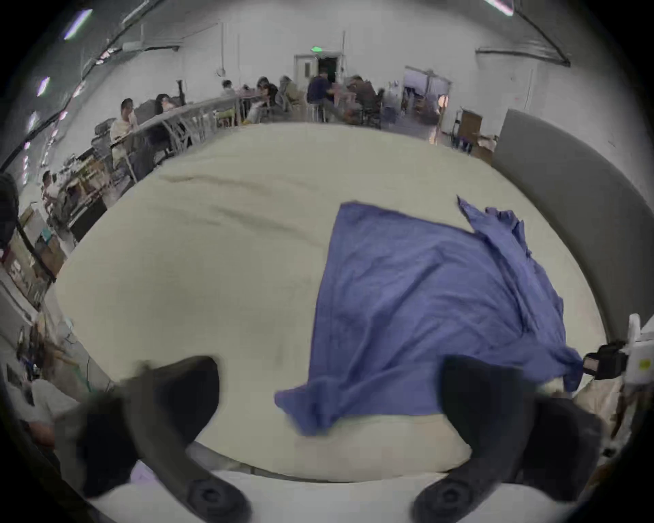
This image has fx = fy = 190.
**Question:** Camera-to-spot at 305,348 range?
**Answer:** 20.7 cm.

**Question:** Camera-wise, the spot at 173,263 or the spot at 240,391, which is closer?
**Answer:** The spot at 240,391.

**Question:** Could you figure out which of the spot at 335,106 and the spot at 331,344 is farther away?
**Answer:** The spot at 335,106.

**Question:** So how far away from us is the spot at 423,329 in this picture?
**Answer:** 22.5 cm.

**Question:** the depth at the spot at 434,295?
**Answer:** 25.8 cm.

